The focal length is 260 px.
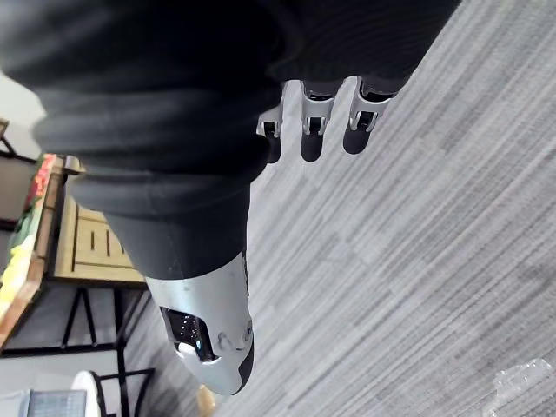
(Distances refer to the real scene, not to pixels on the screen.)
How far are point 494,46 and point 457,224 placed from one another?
0.405 meters

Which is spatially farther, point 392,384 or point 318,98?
point 392,384

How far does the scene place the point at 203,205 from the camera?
0.061 metres

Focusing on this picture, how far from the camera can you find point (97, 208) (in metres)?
0.060

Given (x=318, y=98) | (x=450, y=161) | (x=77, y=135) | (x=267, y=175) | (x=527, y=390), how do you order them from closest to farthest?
1. (x=77, y=135)
2. (x=318, y=98)
3. (x=527, y=390)
4. (x=450, y=161)
5. (x=267, y=175)

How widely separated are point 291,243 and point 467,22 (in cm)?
74.4

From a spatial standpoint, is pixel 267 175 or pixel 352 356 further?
pixel 267 175

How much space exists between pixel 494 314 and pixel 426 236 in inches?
7.35

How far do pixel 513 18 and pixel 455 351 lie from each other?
0.712 meters

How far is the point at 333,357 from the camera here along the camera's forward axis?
0.691m

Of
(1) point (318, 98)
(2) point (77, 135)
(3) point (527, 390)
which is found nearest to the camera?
(2) point (77, 135)

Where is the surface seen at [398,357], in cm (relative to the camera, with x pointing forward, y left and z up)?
(57.7, -28.2, -30.8)

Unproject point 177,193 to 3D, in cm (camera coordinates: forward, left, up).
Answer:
(5.7, 2.0, 0.5)

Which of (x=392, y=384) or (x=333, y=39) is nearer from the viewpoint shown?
(x=333, y=39)

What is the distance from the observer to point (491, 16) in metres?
0.579

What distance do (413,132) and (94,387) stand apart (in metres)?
1.427

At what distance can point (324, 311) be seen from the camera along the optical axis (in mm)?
743

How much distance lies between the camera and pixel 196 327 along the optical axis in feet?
0.261

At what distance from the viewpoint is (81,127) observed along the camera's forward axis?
0.158 ft

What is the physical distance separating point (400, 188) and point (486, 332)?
34.4 cm

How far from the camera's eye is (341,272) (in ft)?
2.390

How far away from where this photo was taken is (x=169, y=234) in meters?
0.064

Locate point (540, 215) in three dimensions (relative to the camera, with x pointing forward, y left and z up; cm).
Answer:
(45.9, -48.2, 0.4)
